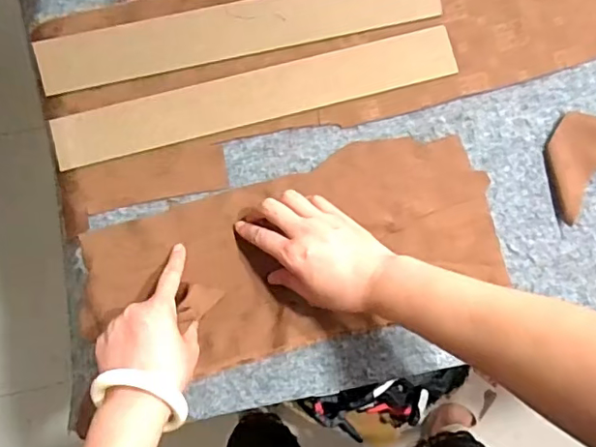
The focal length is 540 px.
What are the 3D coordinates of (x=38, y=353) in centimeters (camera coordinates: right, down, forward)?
(-64.8, 32.5, 135.0)

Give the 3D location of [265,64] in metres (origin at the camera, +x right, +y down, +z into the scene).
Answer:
(-0.034, -0.165, 0.565)

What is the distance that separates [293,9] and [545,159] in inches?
11.91

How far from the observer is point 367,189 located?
0.549 m

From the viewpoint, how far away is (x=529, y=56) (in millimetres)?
578

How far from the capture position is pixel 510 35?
58.0 cm

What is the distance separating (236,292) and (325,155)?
0.548 ft

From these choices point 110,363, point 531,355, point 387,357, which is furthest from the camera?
point 387,357

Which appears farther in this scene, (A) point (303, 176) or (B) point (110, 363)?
(A) point (303, 176)

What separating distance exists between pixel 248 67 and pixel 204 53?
47mm

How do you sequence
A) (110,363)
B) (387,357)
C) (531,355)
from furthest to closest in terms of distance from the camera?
(387,357)
(110,363)
(531,355)

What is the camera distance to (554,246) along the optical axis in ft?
1.840

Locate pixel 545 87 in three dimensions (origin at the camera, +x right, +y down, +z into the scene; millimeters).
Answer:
(261, -144, 578)

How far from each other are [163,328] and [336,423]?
631mm

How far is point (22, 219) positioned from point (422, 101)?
1130 millimetres

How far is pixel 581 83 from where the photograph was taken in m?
0.580

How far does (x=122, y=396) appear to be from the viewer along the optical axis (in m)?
0.425

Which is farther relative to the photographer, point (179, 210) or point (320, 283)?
point (179, 210)

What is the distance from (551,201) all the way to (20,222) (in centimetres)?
122.4

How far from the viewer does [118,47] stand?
0.558 meters

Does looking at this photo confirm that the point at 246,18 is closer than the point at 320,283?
No

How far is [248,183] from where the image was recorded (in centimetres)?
55.5

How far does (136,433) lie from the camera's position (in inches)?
15.96
